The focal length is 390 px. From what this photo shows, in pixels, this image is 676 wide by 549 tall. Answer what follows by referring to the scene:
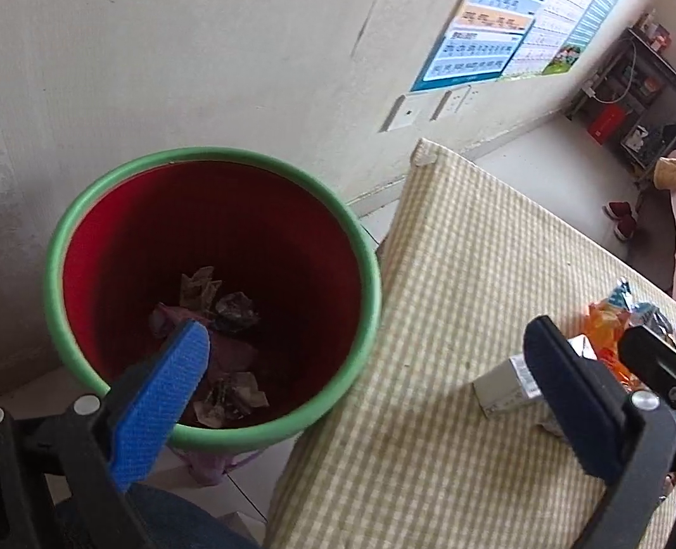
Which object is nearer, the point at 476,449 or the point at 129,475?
the point at 129,475

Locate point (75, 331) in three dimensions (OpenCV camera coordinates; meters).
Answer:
(-0.174, 0.045, 0.215)

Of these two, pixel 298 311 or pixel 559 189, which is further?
pixel 559 189

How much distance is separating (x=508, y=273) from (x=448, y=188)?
0.12 m

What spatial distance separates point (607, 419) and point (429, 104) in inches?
30.98

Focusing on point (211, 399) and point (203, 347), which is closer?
point (203, 347)

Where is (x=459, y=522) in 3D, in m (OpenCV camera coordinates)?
(0.085, 0.193, 0.243)

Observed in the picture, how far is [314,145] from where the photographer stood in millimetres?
597

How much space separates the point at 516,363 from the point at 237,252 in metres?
0.31

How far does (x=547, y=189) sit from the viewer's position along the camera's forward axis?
1.41 metres

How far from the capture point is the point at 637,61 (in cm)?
162.4

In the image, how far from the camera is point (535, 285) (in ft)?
1.31

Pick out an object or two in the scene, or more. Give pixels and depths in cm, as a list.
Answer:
- wallpapered wall (180, 4): 25.6 cm

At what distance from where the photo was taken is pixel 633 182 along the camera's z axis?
186.5 cm

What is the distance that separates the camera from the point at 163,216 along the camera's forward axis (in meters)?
0.35

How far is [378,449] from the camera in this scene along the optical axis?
0.26 meters

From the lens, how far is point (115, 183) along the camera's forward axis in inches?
10.71

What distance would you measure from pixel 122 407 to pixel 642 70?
2.82 meters
